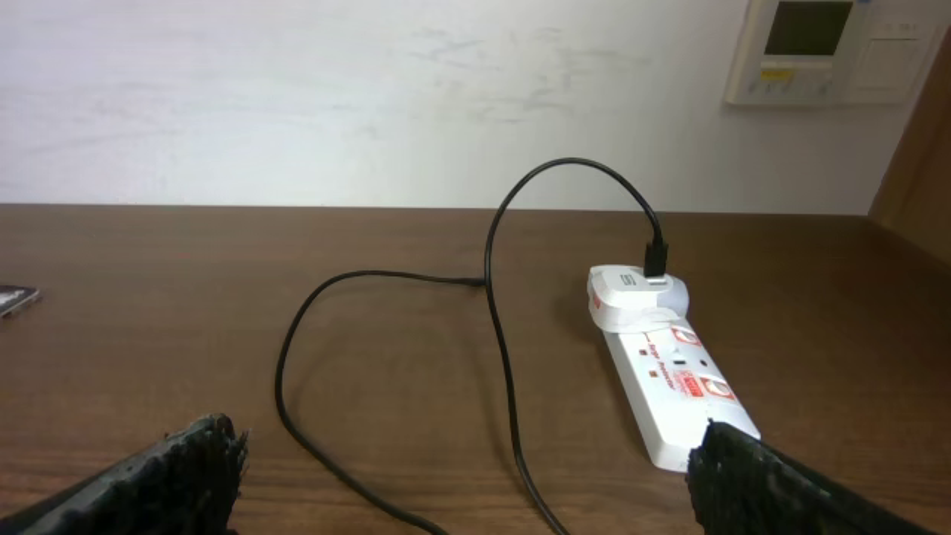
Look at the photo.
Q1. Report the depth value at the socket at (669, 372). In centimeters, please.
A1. About 32.8 centimetres.

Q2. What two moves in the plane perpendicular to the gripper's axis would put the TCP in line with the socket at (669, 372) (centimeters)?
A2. 13.3 centimetres right, 13.0 centimetres down.

